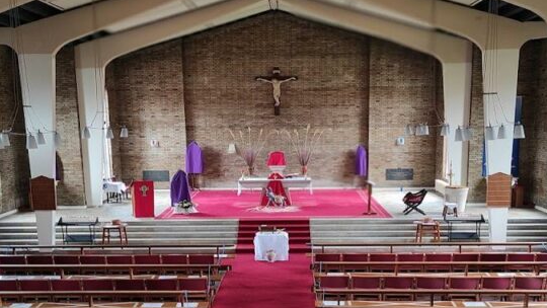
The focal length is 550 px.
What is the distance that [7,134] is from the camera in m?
6.60

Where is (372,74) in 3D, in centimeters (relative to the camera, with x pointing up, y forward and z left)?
(301, 2142, -379)

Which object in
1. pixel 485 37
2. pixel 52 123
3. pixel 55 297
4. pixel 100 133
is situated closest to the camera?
pixel 55 297

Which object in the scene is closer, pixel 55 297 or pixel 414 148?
pixel 55 297

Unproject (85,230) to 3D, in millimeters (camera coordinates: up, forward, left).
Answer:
(-1804, 12731, 4405)

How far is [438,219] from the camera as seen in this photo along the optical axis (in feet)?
48.3

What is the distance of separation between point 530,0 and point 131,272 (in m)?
7.55

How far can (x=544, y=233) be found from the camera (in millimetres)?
10447

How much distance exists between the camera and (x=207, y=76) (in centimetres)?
2182

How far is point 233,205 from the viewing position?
60.7 ft

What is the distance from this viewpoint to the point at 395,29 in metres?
18.2

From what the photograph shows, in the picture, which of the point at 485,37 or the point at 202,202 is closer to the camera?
the point at 485,37

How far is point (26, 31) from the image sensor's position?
44.5ft

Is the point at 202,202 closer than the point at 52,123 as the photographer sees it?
No

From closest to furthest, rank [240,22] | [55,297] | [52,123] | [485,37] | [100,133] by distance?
[55,297] → [52,123] → [485,37] → [100,133] → [240,22]

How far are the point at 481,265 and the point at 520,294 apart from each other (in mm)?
1306

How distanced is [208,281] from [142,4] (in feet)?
26.7

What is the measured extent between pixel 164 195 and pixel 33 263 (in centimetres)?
1504

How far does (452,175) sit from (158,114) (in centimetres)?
1127

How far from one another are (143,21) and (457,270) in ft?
42.1

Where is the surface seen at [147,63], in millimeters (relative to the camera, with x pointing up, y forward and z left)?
(3466, 21662, 4891)

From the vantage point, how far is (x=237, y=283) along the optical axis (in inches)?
423

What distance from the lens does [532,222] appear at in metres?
10.6
